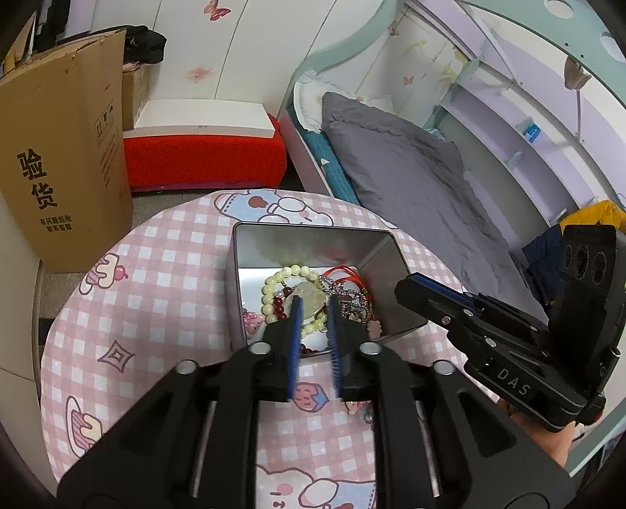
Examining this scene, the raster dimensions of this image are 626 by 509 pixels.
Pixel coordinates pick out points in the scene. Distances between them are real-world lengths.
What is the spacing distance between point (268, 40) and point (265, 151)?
1.892ft

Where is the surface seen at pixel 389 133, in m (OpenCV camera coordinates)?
(0.380, -0.550, 1.112)

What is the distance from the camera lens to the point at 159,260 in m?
0.180

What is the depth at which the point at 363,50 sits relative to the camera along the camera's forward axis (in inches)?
38.76

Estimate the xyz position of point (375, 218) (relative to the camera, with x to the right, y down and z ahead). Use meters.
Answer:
(0.086, -0.032, 0.334)

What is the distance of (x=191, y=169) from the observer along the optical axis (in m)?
0.928

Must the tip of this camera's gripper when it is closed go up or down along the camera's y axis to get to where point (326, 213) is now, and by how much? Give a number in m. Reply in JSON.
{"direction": "up", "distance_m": 0.068}

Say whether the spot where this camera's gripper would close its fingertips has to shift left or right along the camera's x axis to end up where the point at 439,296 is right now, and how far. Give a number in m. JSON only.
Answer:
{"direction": "right", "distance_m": 0.075}

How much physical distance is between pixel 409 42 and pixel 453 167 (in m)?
0.836

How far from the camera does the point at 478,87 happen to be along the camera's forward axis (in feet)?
3.843

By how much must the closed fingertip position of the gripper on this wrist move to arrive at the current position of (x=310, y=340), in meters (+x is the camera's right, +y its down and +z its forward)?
(-0.003, 0.049, 0.063)

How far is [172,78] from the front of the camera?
0.806 metres

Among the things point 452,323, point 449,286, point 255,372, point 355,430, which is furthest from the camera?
point 449,286

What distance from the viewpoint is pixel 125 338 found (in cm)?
13.0

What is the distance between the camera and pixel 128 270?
0.529 feet

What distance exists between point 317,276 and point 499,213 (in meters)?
1.567

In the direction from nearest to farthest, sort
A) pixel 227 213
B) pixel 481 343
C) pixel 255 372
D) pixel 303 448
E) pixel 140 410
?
pixel 140 410 → pixel 255 372 → pixel 481 343 → pixel 303 448 → pixel 227 213

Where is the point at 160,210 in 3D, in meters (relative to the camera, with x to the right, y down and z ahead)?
(-0.715, -0.142, 0.953)

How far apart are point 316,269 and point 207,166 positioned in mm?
925

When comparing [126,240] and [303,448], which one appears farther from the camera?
[126,240]

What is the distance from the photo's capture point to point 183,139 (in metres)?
0.804

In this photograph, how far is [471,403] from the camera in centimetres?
4.6

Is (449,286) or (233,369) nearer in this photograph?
(233,369)

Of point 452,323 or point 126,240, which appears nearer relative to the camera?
point 452,323

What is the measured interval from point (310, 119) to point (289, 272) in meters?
1.008

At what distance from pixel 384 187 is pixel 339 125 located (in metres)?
0.372

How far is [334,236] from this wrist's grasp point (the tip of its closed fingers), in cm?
8.1
